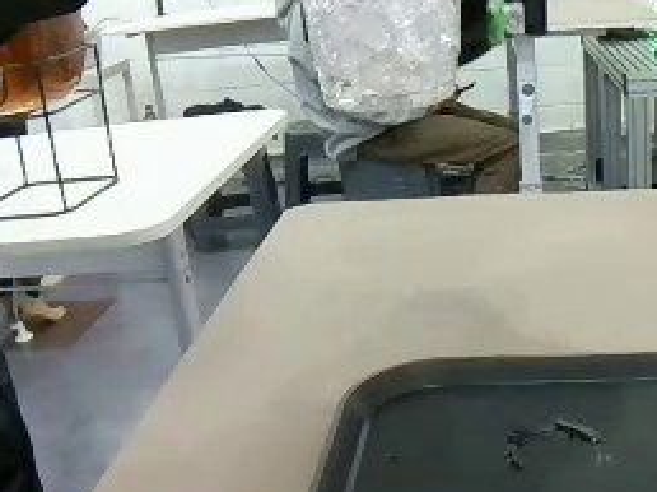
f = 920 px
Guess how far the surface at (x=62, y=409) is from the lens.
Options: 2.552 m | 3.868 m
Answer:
2.552 m
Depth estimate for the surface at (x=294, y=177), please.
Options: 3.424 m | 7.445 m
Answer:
3.424 m
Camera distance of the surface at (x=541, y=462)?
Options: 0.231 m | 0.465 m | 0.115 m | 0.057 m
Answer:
0.465 m
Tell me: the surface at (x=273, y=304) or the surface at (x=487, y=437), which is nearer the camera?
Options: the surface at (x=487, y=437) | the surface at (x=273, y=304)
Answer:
the surface at (x=487, y=437)
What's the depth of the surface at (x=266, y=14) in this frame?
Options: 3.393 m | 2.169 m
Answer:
3.393 m
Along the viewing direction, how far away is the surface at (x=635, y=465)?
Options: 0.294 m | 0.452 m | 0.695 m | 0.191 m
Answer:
0.452 m
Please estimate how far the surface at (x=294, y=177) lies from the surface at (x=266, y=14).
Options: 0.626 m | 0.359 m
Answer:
0.626 m
